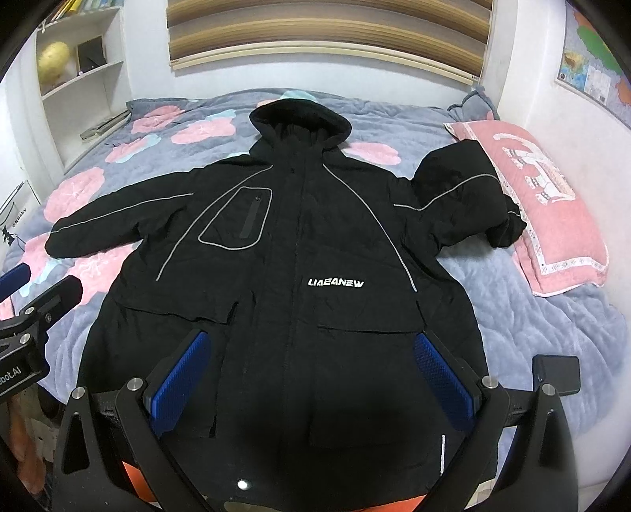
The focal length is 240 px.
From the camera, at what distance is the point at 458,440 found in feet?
0.64

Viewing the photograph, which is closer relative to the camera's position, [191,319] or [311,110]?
[191,319]

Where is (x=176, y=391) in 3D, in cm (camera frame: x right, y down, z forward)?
(-5.1, 4.7, 7.0)

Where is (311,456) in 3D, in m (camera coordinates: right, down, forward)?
(-0.003, 0.202, 0.194)

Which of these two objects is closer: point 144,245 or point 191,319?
point 191,319

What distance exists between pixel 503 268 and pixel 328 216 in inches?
14.43

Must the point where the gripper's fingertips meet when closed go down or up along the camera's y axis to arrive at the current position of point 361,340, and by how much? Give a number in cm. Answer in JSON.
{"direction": "down", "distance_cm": 5.9}

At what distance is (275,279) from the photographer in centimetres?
33.6

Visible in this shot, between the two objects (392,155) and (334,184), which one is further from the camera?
(392,155)

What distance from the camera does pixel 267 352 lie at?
0.27 meters

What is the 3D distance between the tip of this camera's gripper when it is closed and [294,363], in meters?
0.16

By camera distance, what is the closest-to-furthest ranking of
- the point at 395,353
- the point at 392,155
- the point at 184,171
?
the point at 395,353 < the point at 184,171 < the point at 392,155

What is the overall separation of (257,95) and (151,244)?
2.688 ft

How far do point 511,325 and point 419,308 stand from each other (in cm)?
18.5

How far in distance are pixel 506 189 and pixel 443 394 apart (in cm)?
63.3

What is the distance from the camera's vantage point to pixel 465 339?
284mm

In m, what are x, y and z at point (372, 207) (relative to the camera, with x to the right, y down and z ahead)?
(0.111, -0.106, 0.442)

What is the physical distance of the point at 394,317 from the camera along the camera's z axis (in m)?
0.30

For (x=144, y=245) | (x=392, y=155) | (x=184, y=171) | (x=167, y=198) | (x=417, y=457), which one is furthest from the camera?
(x=392, y=155)

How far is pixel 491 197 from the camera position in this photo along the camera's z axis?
0.30 m

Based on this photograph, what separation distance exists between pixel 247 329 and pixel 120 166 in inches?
28.95

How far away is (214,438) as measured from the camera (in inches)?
7.69

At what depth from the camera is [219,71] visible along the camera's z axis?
2.484 feet

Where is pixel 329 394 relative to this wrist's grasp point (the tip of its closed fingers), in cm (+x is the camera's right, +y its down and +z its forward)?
(1.7, 10.9, 11.1)

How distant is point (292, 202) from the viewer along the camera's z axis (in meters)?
0.44

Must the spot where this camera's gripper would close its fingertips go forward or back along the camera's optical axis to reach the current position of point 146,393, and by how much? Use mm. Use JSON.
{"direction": "back", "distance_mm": 72}

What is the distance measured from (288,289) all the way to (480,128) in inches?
32.45
